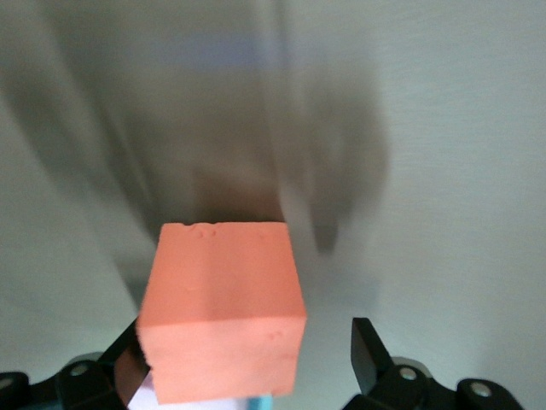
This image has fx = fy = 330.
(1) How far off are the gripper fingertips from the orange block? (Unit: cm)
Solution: 5.9
